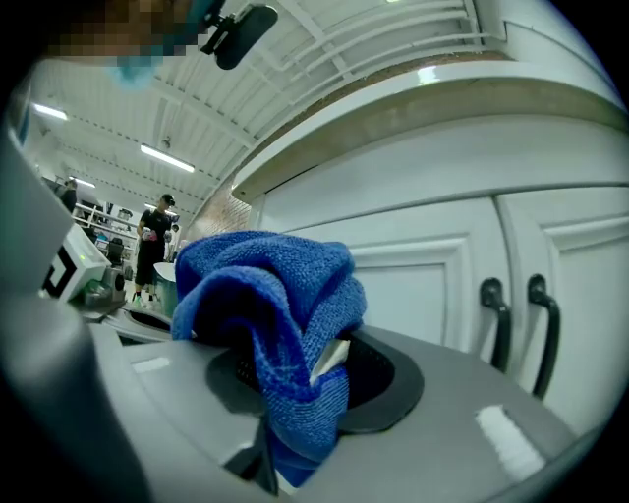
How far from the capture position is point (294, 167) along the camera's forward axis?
0.196m

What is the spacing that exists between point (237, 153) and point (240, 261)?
3.039 meters

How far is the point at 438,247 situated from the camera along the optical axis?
0.094 meters

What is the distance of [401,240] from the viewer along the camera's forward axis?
11.1 centimetres

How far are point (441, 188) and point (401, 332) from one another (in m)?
0.121

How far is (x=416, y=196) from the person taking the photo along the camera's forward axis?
0.356 feet

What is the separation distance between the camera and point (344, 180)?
0.157 meters

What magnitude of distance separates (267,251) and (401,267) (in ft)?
0.334

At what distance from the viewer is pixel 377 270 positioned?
122mm

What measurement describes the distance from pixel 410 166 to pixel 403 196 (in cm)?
3.4

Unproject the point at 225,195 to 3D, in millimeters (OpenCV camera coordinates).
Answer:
(-1514, -886, 2151)

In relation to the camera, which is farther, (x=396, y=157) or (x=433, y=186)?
(x=396, y=157)

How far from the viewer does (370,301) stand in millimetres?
119

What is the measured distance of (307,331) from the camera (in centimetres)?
7.0

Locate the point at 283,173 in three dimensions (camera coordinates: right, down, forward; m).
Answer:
(-0.051, -0.116, 0.208)

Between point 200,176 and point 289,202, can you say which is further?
point 200,176

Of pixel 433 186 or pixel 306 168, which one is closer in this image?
pixel 433 186

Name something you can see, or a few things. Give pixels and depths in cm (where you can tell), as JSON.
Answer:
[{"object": "cloth", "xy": [266, 306], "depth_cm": 6.7}, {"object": "person", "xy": [152, 241]}, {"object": "handles", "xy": [503, 329]}]
